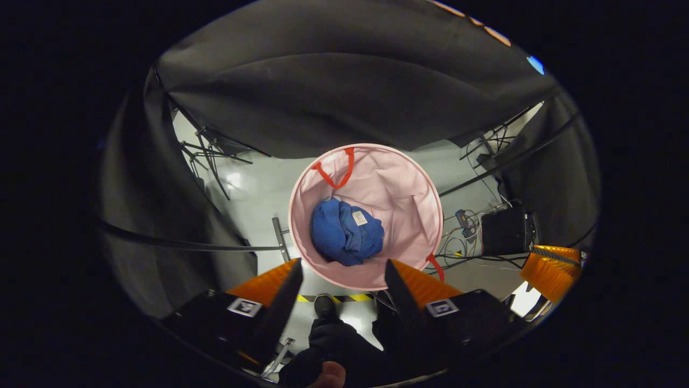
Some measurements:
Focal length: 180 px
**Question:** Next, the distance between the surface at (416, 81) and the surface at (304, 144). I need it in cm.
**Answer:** around 54.1 cm

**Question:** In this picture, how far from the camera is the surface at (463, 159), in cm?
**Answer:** around 84.9 cm

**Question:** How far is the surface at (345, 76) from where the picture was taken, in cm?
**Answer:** around 35.5 cm

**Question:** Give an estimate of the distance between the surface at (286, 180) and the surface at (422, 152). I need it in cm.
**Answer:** around 76.4 cm

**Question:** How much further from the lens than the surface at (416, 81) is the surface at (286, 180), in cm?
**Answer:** around 53.9 cm

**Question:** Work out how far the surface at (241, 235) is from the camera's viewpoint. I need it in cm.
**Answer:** around 81.9 cm

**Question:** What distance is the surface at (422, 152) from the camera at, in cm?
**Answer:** around 84.6 cm

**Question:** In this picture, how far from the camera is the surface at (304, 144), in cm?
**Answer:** around 72.0 cm

